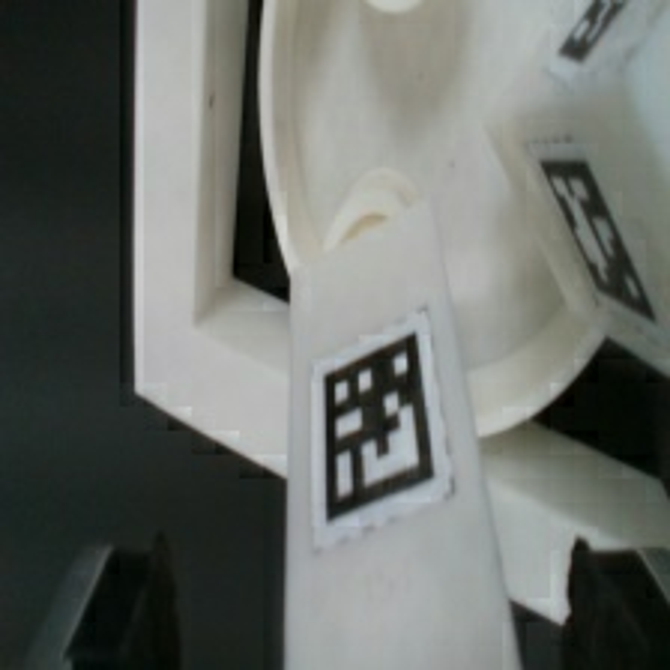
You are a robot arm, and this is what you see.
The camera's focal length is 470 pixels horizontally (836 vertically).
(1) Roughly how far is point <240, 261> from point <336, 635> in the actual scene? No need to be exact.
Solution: 11 centimeters
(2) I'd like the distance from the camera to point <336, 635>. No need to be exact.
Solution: 7 centimeters
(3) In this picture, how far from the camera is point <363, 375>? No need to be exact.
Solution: 9 centimeters
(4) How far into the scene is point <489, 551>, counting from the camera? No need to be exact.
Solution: 7 centimeters
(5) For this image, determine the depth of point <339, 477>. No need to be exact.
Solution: 9 centimeters
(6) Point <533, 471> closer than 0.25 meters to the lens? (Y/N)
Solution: Y
